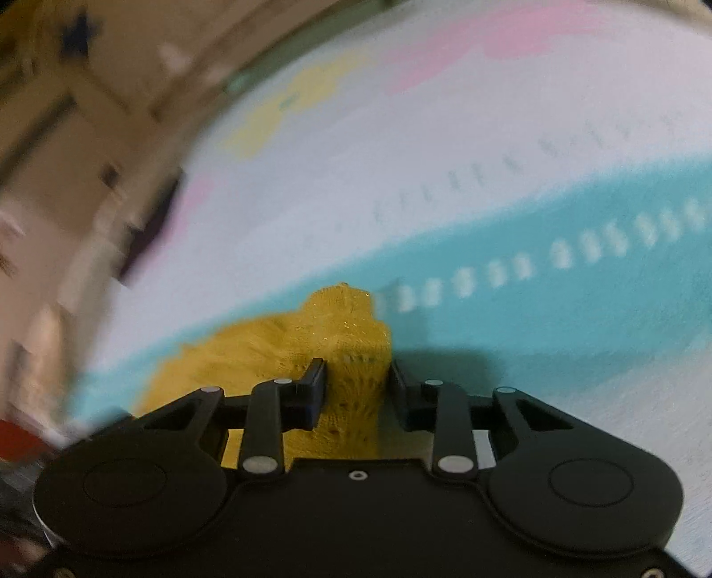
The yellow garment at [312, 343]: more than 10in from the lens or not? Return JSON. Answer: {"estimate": false}
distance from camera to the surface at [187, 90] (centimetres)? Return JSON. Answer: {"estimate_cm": 93.2}
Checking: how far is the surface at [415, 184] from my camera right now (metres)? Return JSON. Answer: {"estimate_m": 0.228}
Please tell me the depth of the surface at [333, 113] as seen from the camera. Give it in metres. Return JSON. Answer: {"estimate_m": 0.373}
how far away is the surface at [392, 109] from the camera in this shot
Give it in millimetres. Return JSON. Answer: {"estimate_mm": 302}
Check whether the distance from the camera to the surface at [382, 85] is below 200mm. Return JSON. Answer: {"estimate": false}
